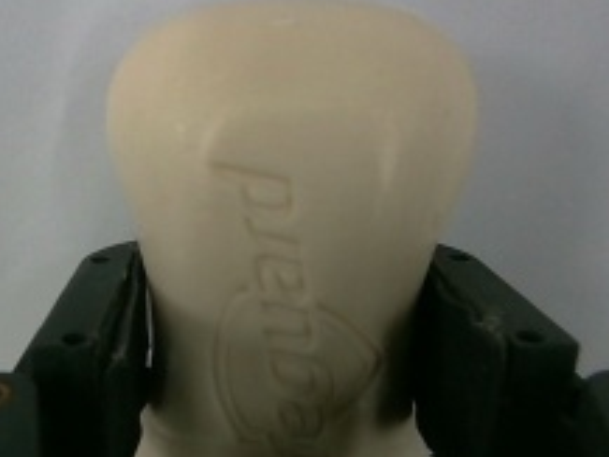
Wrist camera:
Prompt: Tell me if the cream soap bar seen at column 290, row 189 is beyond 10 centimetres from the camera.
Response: No

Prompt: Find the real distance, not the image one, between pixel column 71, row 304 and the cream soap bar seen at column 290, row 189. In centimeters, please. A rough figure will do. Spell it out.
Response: Three centimetres

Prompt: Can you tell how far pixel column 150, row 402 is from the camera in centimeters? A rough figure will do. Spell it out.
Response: Nine centimetres

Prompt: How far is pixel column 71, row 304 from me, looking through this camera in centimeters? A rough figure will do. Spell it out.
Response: Eight centimetres

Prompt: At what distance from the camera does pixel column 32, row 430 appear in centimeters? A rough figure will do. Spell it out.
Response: Six centimetres

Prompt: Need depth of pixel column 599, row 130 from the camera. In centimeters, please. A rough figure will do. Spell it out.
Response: Eleven centimetres

